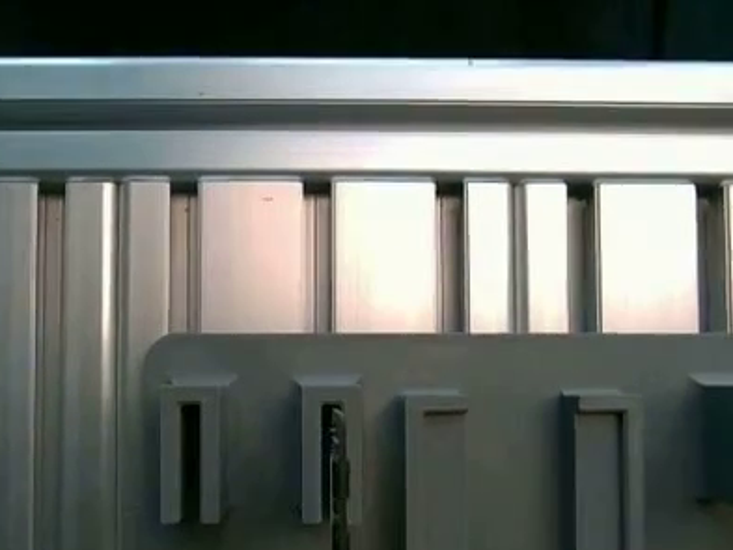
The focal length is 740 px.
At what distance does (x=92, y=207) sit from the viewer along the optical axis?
21.4 centimetres

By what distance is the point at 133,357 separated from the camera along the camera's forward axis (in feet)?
0.684

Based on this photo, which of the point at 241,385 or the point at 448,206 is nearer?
the point at 241,385

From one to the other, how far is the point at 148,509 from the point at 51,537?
31 millimetres

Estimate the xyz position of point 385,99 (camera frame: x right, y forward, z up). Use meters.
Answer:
(0.005, 0.228, 0.052)

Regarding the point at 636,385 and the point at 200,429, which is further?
the point at 636,385

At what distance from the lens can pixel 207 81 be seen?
8.73 inches

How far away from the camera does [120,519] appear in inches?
7.91

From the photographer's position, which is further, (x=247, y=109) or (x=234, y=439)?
(x=247, y=109)

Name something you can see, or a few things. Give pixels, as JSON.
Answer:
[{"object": "ram", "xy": [338, 517]}]

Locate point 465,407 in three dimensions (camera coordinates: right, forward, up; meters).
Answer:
(0.027, 0.203, -0.036)

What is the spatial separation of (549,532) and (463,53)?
3.124 ft

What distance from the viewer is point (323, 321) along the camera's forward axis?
0.219 meters

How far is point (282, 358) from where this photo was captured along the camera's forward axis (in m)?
0.208

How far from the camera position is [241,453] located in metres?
0.203

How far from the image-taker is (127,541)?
0.200 metres

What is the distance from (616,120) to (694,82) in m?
0.026

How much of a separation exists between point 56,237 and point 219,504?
0.305ft
